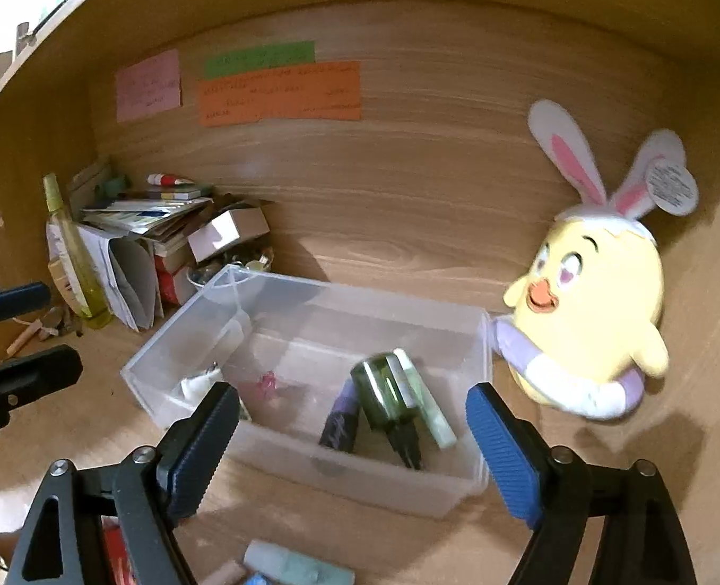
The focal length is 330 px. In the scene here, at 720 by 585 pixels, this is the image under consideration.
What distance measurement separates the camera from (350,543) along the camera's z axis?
17.5 cm

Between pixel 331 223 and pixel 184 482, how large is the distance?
1.122ft

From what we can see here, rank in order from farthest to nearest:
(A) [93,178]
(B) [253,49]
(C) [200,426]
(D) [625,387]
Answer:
(A) [93,178] → (B) [253,49] → (D) [625,387] → (C) [200,426]

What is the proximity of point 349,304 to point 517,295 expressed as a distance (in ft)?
0.62

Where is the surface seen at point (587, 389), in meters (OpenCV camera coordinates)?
(0.163, 0.067, 0.185)

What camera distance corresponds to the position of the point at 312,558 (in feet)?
0.51

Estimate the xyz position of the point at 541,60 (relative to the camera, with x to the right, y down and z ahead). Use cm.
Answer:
(17.3, -22.0, 21.6)

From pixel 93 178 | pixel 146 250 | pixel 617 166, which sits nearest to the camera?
pixel 617 166

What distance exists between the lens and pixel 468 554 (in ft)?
0.53

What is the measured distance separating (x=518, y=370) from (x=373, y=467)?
0.445 ft

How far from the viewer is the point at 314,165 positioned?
34.4 cm

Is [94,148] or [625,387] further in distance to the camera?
[94,148]

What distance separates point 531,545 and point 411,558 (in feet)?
0.58

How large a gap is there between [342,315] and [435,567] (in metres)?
0.23

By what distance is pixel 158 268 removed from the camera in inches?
13.61

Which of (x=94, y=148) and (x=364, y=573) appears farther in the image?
(x=94, y=148)

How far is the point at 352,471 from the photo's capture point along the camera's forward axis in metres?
0.17

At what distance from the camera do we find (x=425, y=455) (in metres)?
0.23

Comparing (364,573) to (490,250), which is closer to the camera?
(364,573)

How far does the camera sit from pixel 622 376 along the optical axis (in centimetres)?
19.2

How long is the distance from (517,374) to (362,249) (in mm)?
223

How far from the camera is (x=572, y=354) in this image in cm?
20.2

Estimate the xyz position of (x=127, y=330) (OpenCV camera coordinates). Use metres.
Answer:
(-0.302, 0.047, 0.346)
